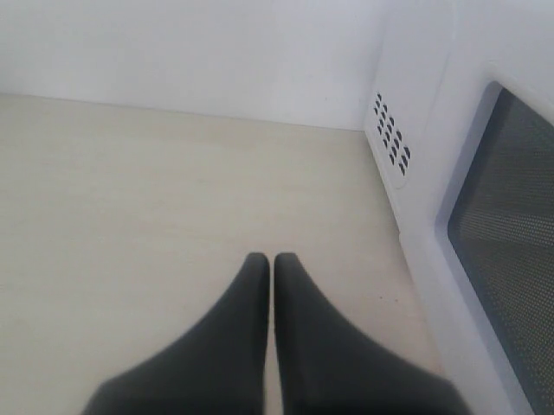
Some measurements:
Q: Of point (x=174, y=119) and point (x=526, y=153), which lies nearer to the camera?
A: point (x=526, y=153)
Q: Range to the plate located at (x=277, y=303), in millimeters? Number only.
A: not in the image
Q: Find the pale table and give the pixel.
A: (x=131, y=217)
Q: Which sits in front relative to the camera, point (x=227, y=361) or point (x=118, y=137)?
A: point (x=227, y=361)
